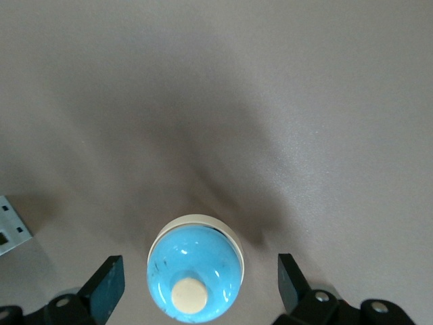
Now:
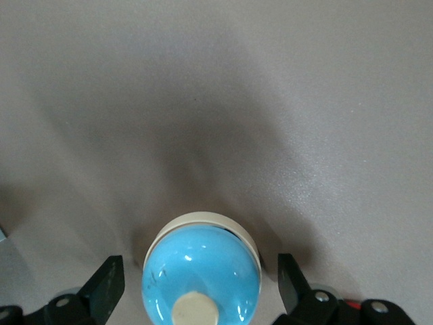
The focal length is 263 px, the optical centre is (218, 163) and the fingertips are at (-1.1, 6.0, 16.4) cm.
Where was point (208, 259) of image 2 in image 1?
[200, 253]
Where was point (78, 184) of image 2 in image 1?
[93, 192]
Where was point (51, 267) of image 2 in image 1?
[70, 261]
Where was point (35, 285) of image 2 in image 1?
[56, 276]
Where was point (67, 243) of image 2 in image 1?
[83, 241]
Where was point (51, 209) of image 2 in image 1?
[69, 213]
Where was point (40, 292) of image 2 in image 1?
[60, 282]
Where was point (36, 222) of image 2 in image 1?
[57, 224]
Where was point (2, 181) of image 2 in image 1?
[28, 189]
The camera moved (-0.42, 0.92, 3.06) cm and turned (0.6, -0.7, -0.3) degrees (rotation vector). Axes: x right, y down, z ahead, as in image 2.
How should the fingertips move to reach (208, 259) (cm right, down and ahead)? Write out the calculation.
In image 1: (200, 253)
Lens distortion: small
With the camera's turn undone = (200, 253) rotated by (-0.6, 0.7, 0.3) degrees = (203, 256)
Shift in x = 203 - 208 = -5 px, too small to triangulate
Depth by eye: about 11.4 cm
Right of the camera = (x - centre x) * depth / focal length = (208 - 218) * 11.4 / 263 = -0.4 cm
Down from the camera = (y - centre y) * depth / focal length = (259 - 163) * 11.4 / 263 = 4.2 cm
Offset = (right, down, depth) - fingertips = (-0.4, 4.2, 11.4) - (-1.1, 6.0, 16.4) = (0.7, -1.8, -5.0) cm
Would the fingertips close on that exact spot? no
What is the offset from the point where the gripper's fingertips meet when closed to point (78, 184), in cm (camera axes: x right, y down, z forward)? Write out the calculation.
In image 1: (93, 192)
Lens distortion: small
With the camera's turn undone = (93, 192) rotated by (-0.6, 0.7, 0.3) degrees = (97, 194)
Shift in x = 97 - 78 = 19 px
Pixels from centre = 97 - 218 = -121 px
Depth = (focal length * move right - pixels from centre * move ahead) / shift = (263 * (-0.42) - (-121) * 3.06) / 19 = (-110.46 - (-370.26)) / 19 = 259.8 / 19 = 13.7 cm
Right of the camera = (x - centre x) * depth / focal length = (78 - 218) * 13.7 / 263 = -7.3 cm
Down from the camera = (y - centre y) * depth / focal length = (184 - 163) * 13.7 / 263 = 1.1 cm
Offset = (right, down, depth) - fingertips = (-7.3, 1.1, 13.7) - (-1.1, 6.0, 16.4) = (-6.2, -4.9, -2.7) cm
Would the fingertips close on that exact spot? no
